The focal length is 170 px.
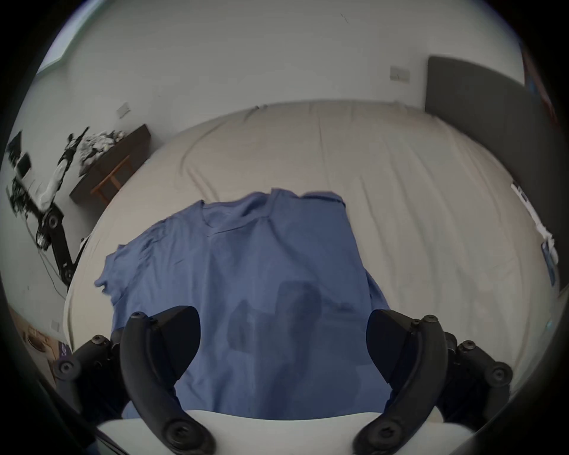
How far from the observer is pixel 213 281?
21.8 cm

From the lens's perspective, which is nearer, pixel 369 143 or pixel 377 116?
pixel 369 143

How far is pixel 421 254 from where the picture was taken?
185mm

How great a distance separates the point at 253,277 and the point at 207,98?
1.266 meters

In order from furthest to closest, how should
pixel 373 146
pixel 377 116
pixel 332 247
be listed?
1. pixel 377 116
2. pixel 373 146
3. pixel 332 247

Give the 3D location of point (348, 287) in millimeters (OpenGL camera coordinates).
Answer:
(74, -69, -180)

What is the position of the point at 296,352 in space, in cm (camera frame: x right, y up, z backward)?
(1.2, -13.2, -14.9)

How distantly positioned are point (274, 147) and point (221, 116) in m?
0.821

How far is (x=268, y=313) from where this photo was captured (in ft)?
0.596

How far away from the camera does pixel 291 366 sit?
0.139 metres

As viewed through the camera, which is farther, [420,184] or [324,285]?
[420,184]

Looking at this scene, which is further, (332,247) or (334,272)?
(332,247)

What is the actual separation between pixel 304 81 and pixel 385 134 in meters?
0.774

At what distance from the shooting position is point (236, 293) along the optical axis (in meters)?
0.203

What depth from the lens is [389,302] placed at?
16.0cm

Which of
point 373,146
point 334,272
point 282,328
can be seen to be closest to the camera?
point 282,328

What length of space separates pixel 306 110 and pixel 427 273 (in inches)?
32.26

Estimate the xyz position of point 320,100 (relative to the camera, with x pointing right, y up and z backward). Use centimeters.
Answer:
(22.0, 78.7, -82.8)

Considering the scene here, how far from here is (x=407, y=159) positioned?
326 mm

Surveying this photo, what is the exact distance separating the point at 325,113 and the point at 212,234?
2.280 feet

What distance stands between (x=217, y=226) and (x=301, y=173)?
0.197 metres

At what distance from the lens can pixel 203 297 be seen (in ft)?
0.672

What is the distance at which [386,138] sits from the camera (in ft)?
1.336
